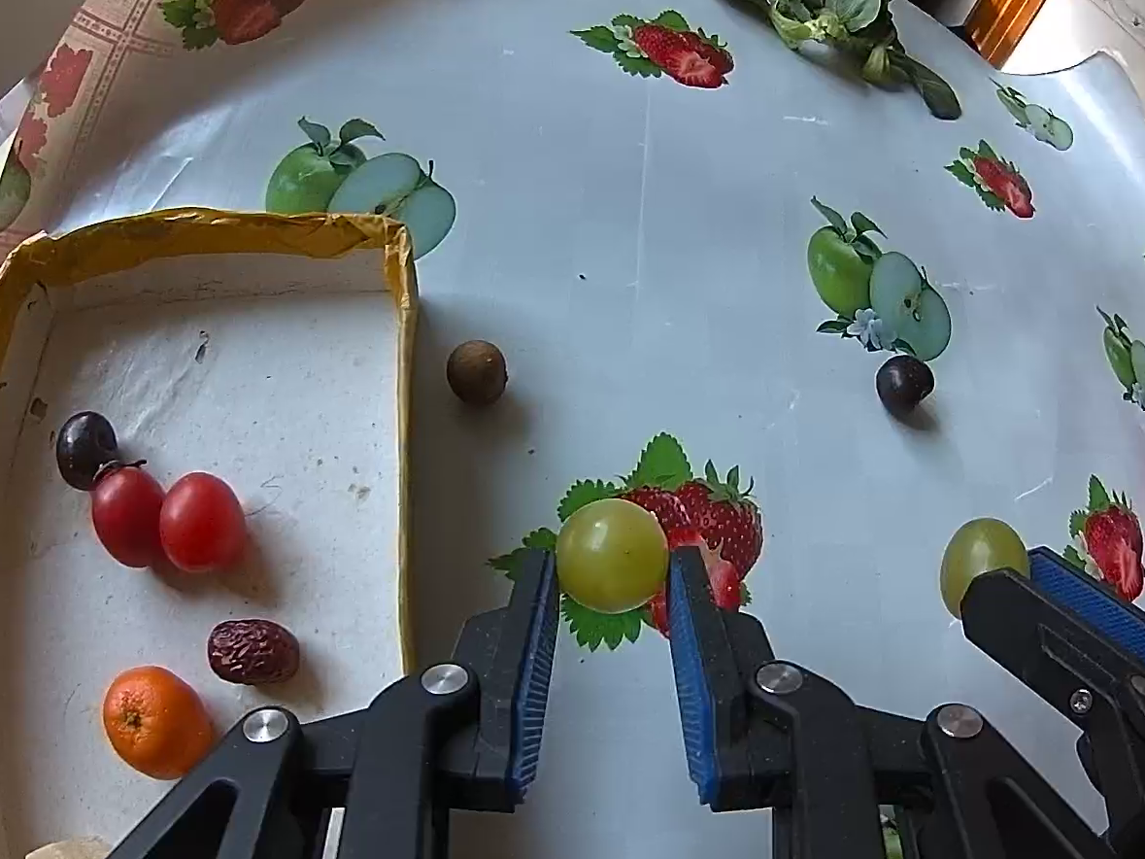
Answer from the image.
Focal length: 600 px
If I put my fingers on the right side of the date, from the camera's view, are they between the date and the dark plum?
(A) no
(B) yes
B
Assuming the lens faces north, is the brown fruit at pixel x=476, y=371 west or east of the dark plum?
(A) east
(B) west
B
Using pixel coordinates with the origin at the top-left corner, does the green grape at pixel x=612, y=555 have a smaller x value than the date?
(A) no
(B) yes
A
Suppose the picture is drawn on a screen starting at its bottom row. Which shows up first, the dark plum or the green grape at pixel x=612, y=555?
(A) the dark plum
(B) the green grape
B
